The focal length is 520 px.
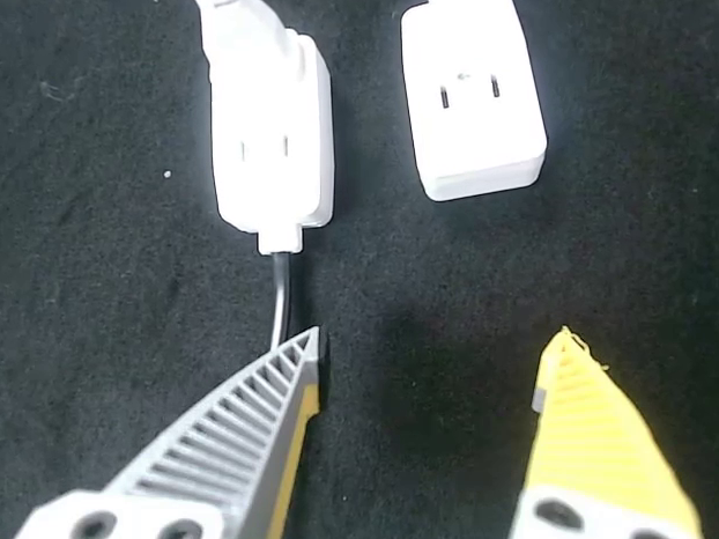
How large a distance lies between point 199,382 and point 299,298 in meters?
0.037

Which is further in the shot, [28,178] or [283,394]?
[28,178]

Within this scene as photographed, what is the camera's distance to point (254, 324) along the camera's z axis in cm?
14.9

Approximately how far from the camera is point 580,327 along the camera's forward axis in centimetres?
13.4

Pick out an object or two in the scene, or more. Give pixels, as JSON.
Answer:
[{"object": "black cable", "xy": [281, 294]}]

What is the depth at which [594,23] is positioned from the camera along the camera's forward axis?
0.143 m

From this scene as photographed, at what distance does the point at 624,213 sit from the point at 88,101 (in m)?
0.163

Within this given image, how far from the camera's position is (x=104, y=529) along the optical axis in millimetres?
72

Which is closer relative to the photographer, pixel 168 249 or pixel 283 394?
pixel 283 394

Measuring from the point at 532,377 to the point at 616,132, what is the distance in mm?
68

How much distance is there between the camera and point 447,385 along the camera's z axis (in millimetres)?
138

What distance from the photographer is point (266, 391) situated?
10.5cm

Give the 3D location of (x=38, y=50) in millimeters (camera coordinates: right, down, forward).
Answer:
(-108, -74, 174)

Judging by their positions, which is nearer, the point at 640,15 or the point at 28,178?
the point at 640,15

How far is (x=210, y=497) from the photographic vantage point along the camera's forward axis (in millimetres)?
80

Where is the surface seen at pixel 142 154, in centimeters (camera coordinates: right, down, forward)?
(-6.7, -3.6, 16.2)

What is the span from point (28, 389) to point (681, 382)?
0.180m

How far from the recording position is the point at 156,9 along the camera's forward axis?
0.550 ft
